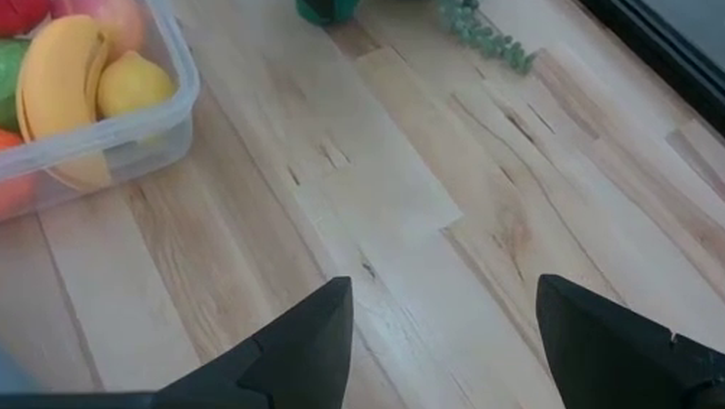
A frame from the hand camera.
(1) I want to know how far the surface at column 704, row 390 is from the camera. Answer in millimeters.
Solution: 53 mm
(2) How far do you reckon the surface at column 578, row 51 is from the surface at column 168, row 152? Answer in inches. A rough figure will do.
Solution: 13 in
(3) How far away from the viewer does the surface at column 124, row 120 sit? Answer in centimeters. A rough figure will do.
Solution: 23 cm
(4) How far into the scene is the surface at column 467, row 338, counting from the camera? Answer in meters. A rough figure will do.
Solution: 0.26 m
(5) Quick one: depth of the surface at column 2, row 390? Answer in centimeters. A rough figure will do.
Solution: 22 cm
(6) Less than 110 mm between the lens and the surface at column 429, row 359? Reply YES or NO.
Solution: NO
